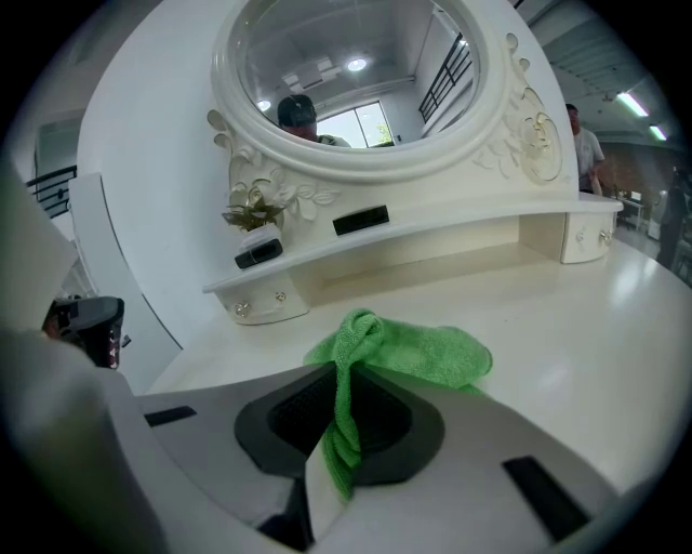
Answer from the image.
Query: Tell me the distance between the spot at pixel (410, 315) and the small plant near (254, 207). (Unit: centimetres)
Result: 25.6
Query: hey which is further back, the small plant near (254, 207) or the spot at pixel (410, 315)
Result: small plant near (254, 207)
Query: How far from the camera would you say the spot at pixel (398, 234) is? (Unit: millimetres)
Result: 153
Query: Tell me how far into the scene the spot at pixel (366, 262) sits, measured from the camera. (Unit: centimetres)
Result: 28.8
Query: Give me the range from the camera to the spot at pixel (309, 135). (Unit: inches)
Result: 8.1
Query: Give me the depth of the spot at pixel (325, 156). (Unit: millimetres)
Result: 207
